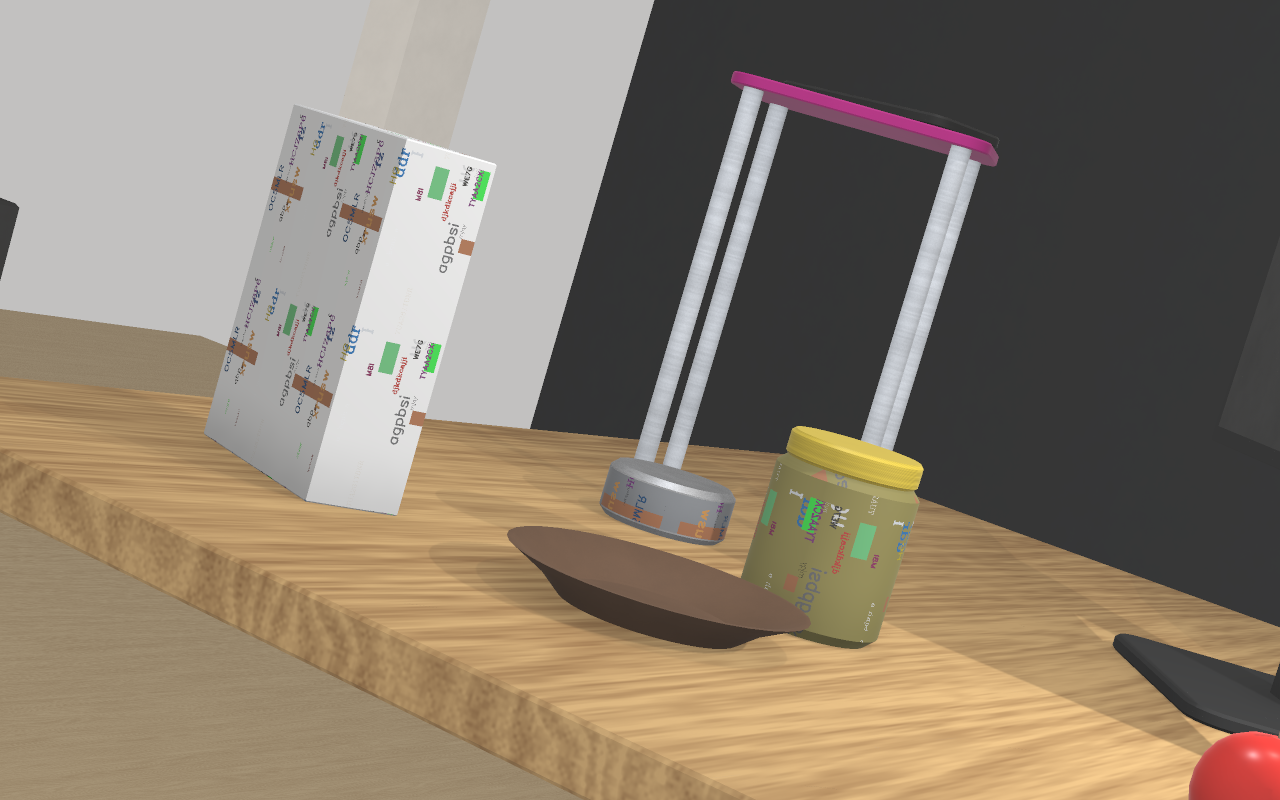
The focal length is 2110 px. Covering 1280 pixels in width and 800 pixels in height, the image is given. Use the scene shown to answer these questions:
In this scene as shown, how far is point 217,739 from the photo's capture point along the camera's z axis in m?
3.031

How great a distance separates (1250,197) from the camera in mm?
4257

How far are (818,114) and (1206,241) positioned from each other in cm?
302.3

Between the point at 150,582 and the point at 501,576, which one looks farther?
the point at 501,576

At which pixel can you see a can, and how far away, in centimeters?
(667, 501), 133.6 centimeters

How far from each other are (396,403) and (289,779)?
1927 mm

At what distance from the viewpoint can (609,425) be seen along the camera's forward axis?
6.022 metres

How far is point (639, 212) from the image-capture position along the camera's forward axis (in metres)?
6.099

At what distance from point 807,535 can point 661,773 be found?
0.333 metres

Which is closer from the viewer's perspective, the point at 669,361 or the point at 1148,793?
the point at 1148,793

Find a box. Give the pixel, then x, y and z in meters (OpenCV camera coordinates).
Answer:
(347, 309), at (-0.154, -0.048, 1.115)

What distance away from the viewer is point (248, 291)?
1211mm

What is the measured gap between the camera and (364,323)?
1.109 m

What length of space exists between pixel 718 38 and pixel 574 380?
1.082 metres

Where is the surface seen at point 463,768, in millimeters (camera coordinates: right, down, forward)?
(-271, 565, 3239)

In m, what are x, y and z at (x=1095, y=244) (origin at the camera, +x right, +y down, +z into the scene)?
(0.989, -0.338, 4.586)

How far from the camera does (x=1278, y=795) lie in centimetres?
90.2

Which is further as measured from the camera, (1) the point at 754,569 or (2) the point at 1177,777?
(1) the point at 754,569

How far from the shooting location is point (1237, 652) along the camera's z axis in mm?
1592
